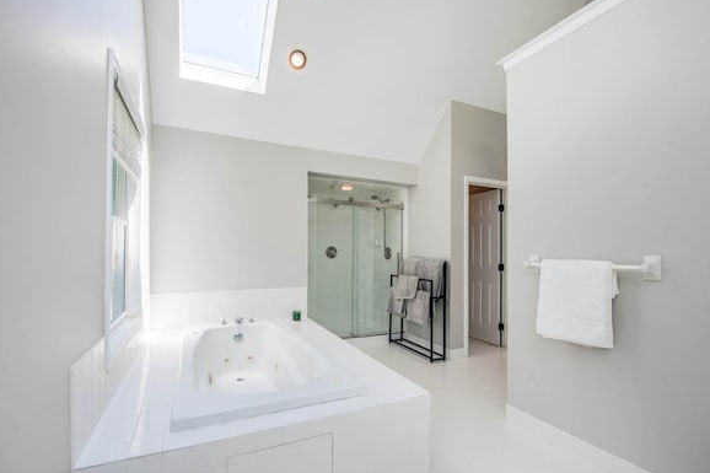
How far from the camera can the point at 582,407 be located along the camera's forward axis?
6.09ft

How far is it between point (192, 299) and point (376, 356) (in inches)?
77.0

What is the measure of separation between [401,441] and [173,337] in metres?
1.93

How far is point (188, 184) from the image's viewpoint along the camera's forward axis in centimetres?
280

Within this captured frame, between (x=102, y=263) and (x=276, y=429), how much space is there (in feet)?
3.06

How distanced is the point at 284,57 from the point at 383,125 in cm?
119

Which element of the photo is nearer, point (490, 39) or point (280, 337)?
point (280, 337)

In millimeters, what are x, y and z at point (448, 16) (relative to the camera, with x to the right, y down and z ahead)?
(769, -1807, 2793)

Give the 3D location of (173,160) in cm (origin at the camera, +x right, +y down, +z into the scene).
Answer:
(-154, -64, 277)

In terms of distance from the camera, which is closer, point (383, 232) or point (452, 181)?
point (452, 181)

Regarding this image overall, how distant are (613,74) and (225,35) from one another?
2.68 m

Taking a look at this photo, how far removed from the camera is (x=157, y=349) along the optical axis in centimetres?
223

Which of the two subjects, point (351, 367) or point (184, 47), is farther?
point (184, 47)

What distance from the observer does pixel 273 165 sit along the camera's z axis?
3.14 metres

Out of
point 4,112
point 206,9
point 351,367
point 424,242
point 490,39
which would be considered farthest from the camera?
point 424,242

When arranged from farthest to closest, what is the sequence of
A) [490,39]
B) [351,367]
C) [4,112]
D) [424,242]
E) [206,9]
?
[424,242]
[490,39]
[206,9]
[351,367]
[4,112]

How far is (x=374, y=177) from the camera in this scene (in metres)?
3.68

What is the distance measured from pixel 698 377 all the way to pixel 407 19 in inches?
113

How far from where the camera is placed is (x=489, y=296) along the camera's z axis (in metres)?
4.20

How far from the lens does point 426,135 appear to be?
12.2 ft

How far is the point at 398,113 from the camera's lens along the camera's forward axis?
11.1 ft

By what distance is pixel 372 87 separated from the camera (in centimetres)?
310

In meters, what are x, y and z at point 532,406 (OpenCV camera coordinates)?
(1.14, 1.10, 2.12)
